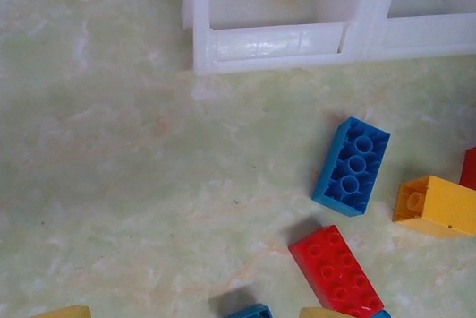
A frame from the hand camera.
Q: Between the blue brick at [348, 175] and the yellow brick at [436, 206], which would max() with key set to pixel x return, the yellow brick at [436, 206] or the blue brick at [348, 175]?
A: the yellow brick
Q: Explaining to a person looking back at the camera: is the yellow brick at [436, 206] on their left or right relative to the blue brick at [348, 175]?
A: left
